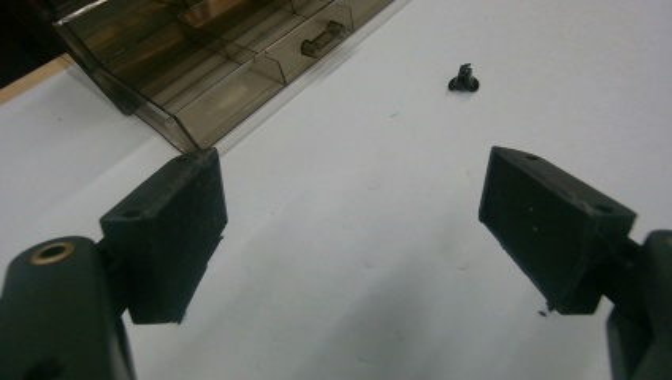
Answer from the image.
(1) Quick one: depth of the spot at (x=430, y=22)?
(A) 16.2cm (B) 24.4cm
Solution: B
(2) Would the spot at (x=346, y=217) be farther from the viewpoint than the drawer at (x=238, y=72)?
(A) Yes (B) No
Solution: B
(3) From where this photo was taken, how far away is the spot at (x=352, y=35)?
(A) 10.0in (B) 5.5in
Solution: A
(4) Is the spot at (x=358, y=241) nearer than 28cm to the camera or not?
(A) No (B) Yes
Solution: B
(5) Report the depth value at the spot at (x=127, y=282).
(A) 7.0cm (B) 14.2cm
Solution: A
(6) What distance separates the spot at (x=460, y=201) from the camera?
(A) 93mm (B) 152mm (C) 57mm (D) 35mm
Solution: B
